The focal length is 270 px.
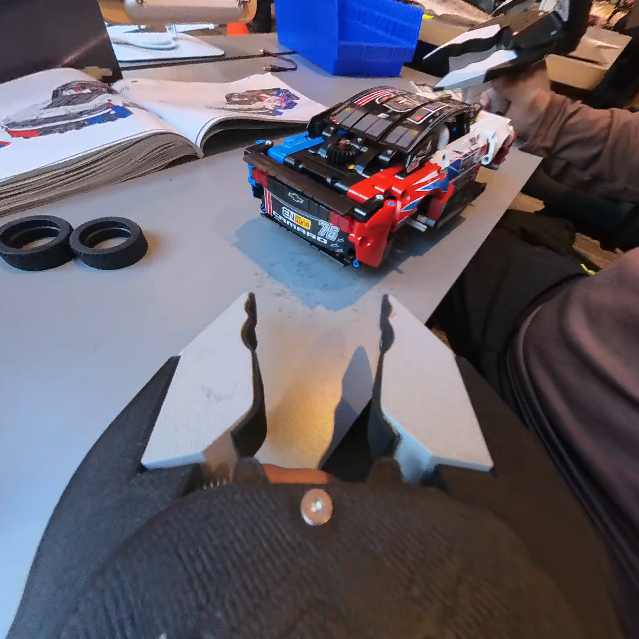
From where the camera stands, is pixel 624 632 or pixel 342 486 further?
pixel 624 632

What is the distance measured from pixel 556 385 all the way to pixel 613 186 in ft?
1.366

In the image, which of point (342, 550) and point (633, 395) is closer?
point (342, 550)

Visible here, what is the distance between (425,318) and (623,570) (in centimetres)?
21.7

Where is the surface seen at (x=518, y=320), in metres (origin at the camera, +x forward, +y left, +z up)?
(0.319, -0.236, -0.002)

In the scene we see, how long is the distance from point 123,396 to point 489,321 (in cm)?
37.5

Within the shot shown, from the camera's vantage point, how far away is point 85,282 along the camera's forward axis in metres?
0.178

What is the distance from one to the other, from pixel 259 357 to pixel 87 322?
106mm

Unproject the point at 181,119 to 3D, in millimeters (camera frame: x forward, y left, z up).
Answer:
(290, 149, 217)

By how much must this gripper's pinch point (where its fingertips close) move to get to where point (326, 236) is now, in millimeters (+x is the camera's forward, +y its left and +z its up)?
(31, -5, 42)

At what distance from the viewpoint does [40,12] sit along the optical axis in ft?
0.926

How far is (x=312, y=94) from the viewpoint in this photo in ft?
1.533

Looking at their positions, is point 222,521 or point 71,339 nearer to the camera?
point 222,521

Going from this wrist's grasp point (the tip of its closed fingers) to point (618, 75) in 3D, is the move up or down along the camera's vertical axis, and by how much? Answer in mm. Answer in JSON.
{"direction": "up", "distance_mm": 1193}

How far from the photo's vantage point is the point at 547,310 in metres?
0.283

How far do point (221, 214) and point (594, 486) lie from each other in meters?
0.374

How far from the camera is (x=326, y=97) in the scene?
1.527ft

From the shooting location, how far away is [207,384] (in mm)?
80

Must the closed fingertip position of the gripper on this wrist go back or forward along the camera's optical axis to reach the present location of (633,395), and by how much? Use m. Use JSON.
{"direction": "forward", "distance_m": 0.034}

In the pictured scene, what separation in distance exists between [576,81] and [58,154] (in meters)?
0.863

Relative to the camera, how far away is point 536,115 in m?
0.406

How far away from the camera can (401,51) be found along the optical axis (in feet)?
1.858

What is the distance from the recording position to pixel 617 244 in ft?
2.744

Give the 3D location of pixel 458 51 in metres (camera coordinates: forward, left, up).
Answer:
(0.396, -0.206, 0.396)

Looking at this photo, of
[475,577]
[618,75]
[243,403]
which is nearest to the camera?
[475,577]

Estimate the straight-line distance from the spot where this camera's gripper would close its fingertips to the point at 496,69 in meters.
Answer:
0.447

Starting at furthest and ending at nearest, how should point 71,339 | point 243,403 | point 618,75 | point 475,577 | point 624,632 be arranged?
point 618,75 > point 624,632 > point 71,339 > point 243,403 > point 475,577
